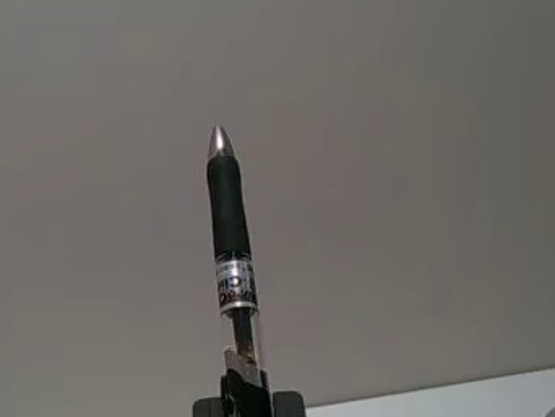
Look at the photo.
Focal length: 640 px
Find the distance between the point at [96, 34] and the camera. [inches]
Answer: 16.4
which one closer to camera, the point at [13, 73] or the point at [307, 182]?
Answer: point at [13, 73]
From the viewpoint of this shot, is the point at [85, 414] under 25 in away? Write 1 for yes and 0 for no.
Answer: 1
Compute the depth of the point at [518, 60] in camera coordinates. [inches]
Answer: 19.0
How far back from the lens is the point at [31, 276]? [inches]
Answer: 17.8
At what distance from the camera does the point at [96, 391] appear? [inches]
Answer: 19.3
